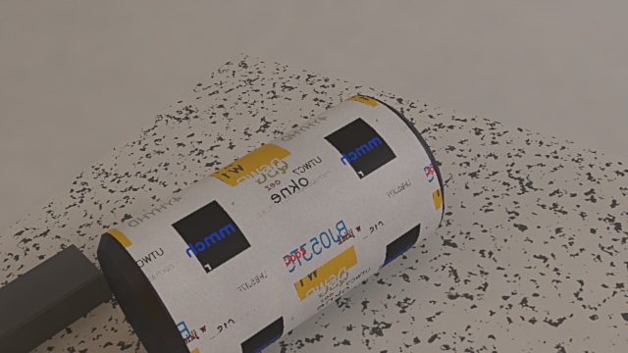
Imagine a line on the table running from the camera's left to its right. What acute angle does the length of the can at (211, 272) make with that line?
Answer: 38 deg
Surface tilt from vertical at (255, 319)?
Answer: 9 deg
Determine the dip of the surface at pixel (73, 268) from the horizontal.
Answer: 0 deg
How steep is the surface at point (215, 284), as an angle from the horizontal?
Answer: 50 deg
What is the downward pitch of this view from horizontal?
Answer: 39 deg
